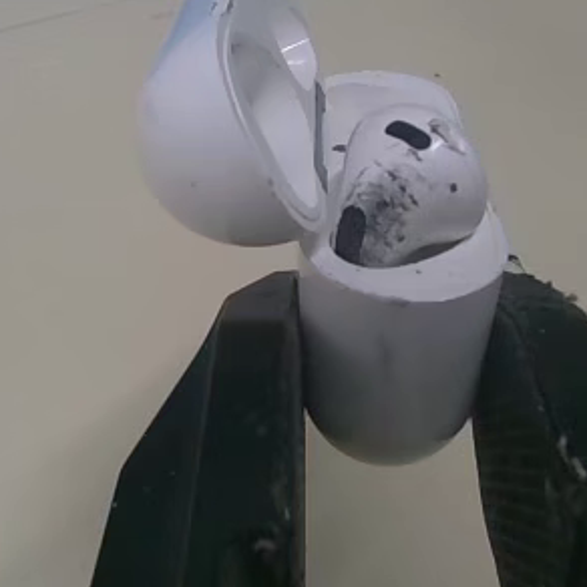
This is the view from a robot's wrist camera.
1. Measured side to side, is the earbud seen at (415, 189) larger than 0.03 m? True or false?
false
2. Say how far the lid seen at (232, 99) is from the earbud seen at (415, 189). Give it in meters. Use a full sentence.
Measured point to point, the lid seen at (232, 99) and the earbud seen at (415, 189) are 0.02 m apart.
